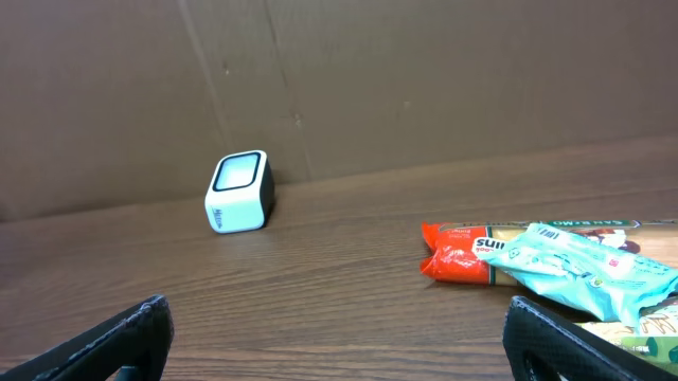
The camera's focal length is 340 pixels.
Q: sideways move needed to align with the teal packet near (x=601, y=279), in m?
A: Right by 0.190 m
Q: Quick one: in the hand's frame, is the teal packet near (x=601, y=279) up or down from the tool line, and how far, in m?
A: Down by 0.090 m
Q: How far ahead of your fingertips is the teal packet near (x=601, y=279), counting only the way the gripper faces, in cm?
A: Around 12.5 cm
